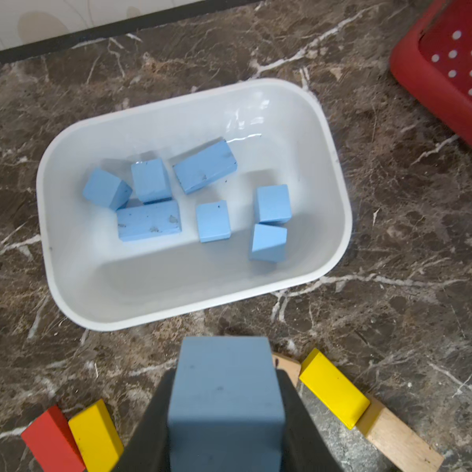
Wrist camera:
the white tub real width (centimeters) ... 16.5
closest between the blue block and the white tub ... blue block
